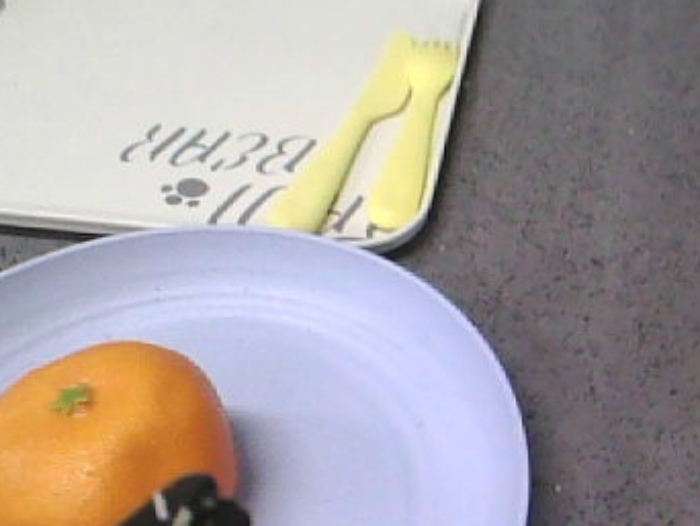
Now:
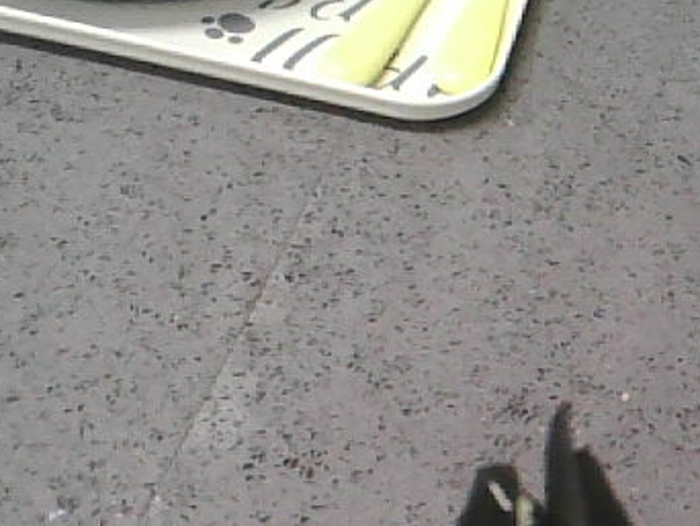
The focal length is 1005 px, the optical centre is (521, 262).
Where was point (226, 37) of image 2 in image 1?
[184, 202]
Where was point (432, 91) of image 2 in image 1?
[370, 229]
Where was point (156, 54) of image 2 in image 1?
[124, 228]
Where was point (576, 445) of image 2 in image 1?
out of view
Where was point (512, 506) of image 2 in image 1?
on the gripper
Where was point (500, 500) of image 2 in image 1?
on the gripper
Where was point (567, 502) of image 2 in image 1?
on the gripper
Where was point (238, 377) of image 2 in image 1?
hidden
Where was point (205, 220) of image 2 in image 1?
hidden
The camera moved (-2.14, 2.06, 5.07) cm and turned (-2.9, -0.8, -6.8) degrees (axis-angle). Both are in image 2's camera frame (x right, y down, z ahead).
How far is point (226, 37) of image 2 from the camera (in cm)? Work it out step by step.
In image 1: (184, 202)
Lens distortion: small
With the camera's turn undone = (184, 202) rotated by (2.9, 0.8, 6.8) degrees = (210, 112)
Parallax in y = 112 - 37 = 75 px
Pixels from centre = 112 - 262 = -150 px
Depth = (focal length × move down - pixels from centre × move ahead) / parallax = (1005 × 2.06 - (-150) × 5.07) / 75 = (2070.3 - (-760.5)) / 75 = 2830.8 / 75 = 37.7 cm
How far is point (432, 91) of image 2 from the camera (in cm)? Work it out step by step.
In image 1: (370, 229)
Lens distortion: small
With the camera's turn undone = (370, 229) rotated by (2.9, 0.8, 6.8) degrees = (392, 161)
Parallax in y = 161 - 91 = 70 px
Pixels from centre = 161 - 262 = -101 px
Depth = (focal length × move down - pixels from centre × move ahead) / parallax = (1005 × 2.06 - (-101) × 5.07) / 70 = (2070.3 - (-512.07)) / 70 = 2582.37 / 70 = 36.9 cm
